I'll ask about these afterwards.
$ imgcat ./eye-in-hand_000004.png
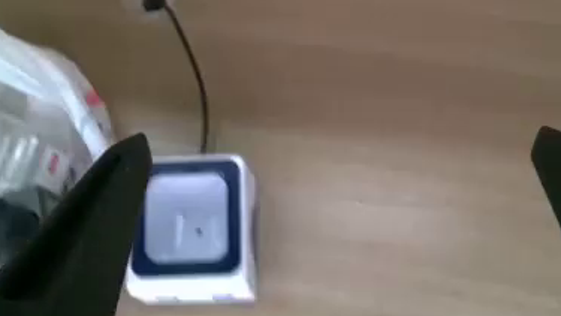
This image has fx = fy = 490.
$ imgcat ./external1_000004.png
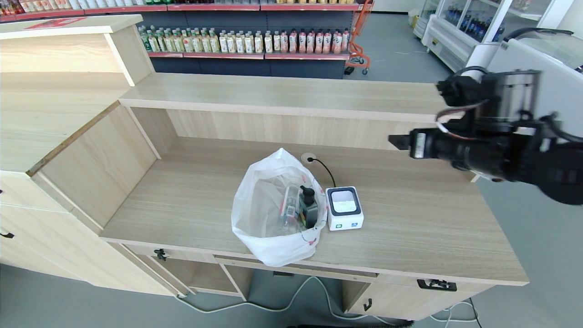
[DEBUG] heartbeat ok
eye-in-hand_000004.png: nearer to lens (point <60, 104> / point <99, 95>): Point <60, 104>
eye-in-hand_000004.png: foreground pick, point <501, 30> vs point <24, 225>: Point <24, 225>
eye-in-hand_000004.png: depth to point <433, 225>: 41.2 centimetres
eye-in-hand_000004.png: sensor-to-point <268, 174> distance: 43.5 centimetres
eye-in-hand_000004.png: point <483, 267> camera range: 39.8 centimetres
